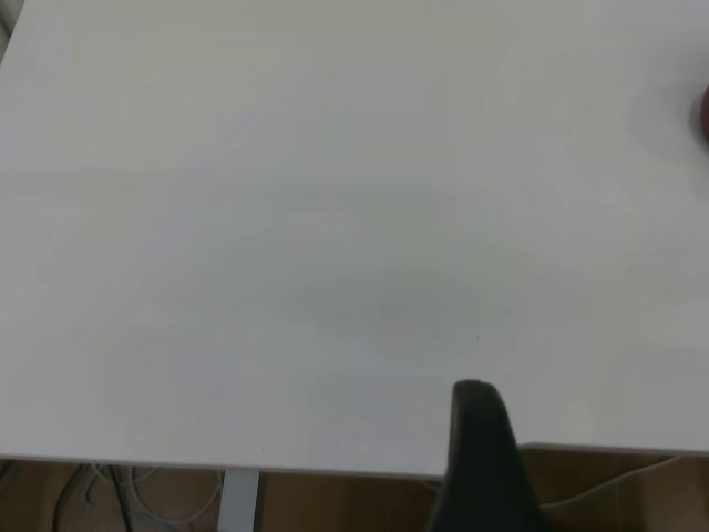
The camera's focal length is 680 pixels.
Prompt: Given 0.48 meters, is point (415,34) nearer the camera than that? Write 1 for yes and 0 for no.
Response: 0

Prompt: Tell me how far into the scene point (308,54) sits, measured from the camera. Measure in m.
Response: 0.604 meters

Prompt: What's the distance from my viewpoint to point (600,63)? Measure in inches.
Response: 23.5 inches

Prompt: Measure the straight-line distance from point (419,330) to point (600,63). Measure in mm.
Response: 299 millimeters

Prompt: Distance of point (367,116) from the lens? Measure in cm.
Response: 57.4 centimeters

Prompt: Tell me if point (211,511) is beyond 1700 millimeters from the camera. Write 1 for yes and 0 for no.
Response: 0

